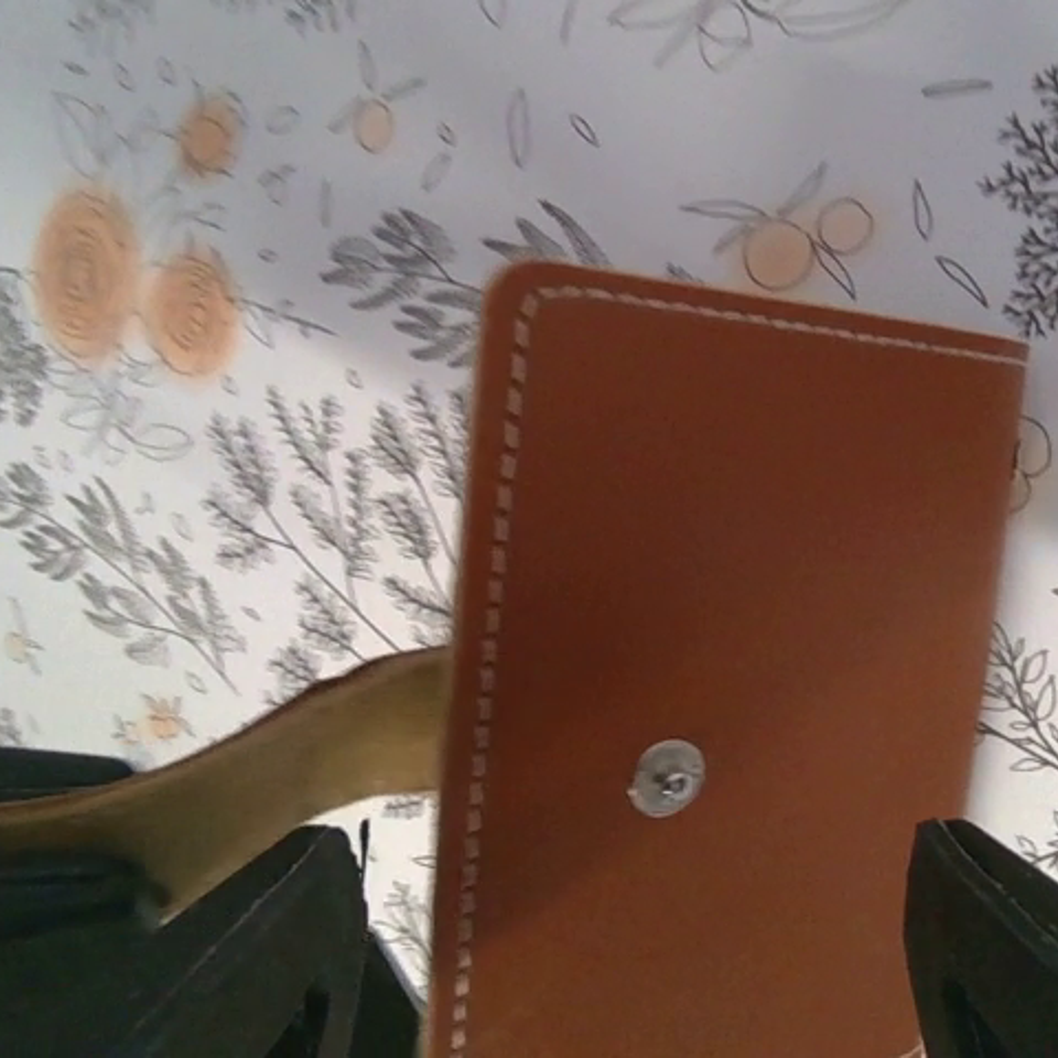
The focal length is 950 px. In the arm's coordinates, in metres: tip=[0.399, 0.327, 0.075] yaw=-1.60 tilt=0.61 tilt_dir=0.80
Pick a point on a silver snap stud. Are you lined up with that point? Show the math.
Silver snap stud: at (671, 770)
Spot straight below the gripper: (694, 836)
Error right in the image ≈ -0.002 m
Error up in the image ≈ 0.007 m
Image right, in the arm's axes = (cos(yaw), sin(yaw)) = (cos(-1.60), sin(-1.60)) = (-0.029, -1.000)
Image up, in the arm's axes = (-sin(yaw), cos(yaw)) = (1.000, -0.029)
Move = error right × image right + error up × image up = -0.002 × (-0.029, -1.000) + 0.007 × (1.000, -0.029) = (0.007, 0.002) m
Goal = tip + move = (0.399, 0.327) + (0.007, 0.002) = (0.406, 0.329) m
Length of the move = √(0.007² + 0.002²) = 0.007 m
Lined up (within 0.02 m)? 0.007 < 0.02, so yes
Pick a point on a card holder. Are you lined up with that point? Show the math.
Card holder: at (741, 474)
Spot straight below the gripper: (694, 836)
Error right in the image ≈ 0.005 m
Error up in the image ≈ 0.040 m
Image right, in the arm's axes = (cos(yaw), sin(yaw)) = (cos(-1.60), sin(-1.60)) = (-0.029, -1.000)
Image up, in the arm's axes = (-sin(yaw), cos(yaw)) = (1.000, -0.029)
Move = error right × image right + error up × image up = 0.005 × (-0.029, -1.000) + 0.040 × (1.000, -0.029) = (0.040, -0.006) m
Goal = tip + move = (0.399, 0.327) + (0.040, -0.006) = (0.439, 0.321) m
Length of the move = √(0.040² + (-0.006)²) = 0.040 m
Lined up (within 0.02 m)? 0.040 ≥ 0.02, so no
